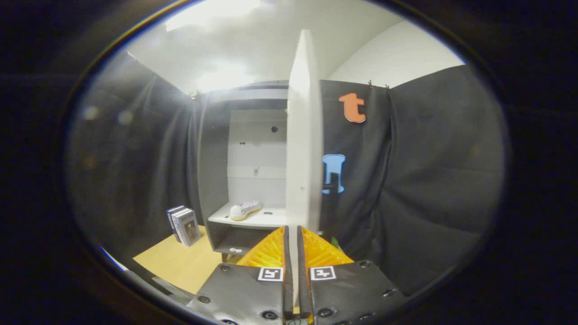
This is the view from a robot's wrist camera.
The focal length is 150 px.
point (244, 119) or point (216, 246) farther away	point (244, 119)
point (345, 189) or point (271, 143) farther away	point (345, 189)
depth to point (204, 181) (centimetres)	51.7
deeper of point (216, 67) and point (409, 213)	point (216, 67)
